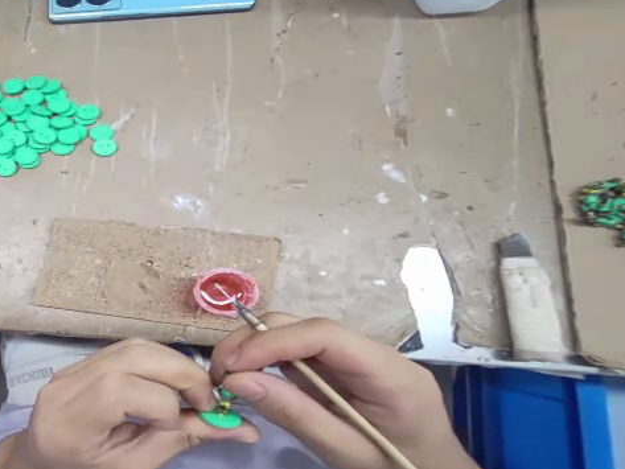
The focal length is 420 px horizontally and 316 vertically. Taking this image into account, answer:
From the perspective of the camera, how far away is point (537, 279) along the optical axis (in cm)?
36.5

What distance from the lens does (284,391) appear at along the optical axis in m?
0.18

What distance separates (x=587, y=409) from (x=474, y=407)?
0.12 meters

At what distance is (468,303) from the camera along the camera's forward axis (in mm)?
356

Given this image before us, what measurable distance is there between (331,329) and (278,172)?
0.19 metres

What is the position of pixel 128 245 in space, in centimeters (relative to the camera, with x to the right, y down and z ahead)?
(-11.7, 0.8, 27.7)

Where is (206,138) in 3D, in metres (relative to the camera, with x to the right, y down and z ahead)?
(-0.073, -0.096, 0.323)

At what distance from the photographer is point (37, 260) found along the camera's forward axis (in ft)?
0.83

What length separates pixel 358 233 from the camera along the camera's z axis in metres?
0.34

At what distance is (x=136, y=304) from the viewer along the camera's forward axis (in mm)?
268

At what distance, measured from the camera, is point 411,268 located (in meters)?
0.35

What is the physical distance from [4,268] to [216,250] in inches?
6.00

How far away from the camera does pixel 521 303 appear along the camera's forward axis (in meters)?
0.35

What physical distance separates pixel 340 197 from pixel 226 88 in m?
0.14

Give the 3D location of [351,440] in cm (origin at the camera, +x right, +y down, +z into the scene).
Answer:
(1.5, 10.7, 18.6)

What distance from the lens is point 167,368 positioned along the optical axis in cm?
16.3
